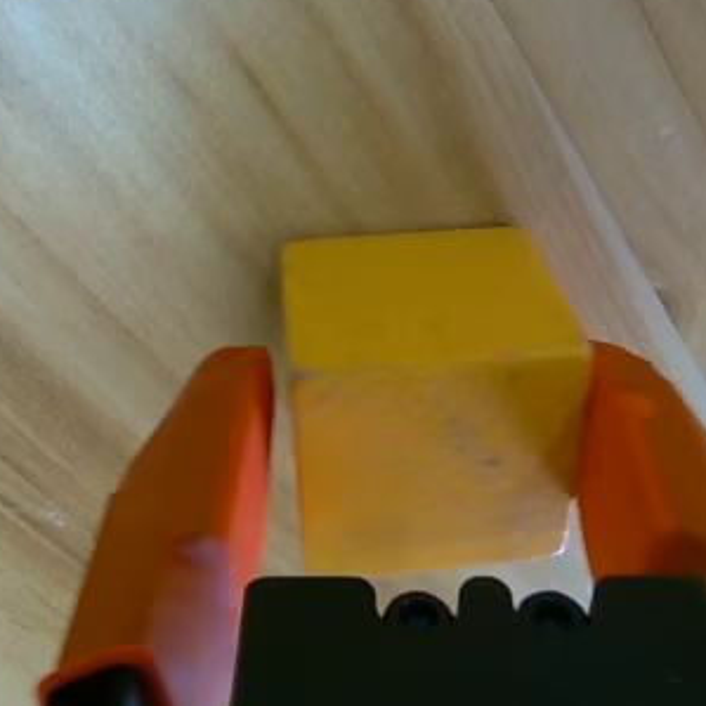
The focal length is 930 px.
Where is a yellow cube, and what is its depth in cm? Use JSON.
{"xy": [435, 345], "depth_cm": 12.4}
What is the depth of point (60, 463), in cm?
17.0
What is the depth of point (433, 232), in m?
0.15
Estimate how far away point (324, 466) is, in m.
0.13
